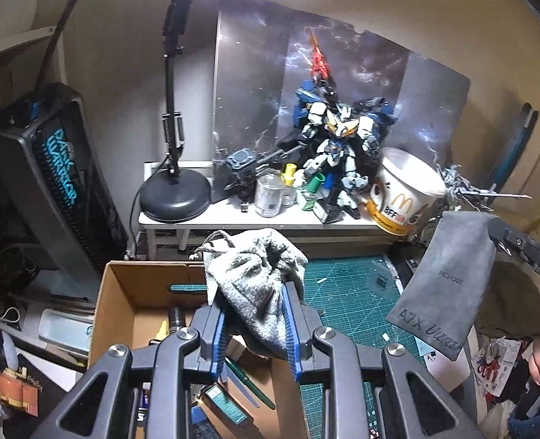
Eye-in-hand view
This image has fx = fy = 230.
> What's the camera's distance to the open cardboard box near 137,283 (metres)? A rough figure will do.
About 0.34 metres.
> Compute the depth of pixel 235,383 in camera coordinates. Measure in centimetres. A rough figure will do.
About 34 centimetres.
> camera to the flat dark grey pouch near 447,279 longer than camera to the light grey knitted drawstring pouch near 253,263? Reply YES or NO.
YES.
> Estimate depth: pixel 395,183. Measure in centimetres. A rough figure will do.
About 42 centimetres.
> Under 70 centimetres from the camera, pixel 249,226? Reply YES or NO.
YES.
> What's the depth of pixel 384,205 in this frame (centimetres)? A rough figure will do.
About 46 centimetres.
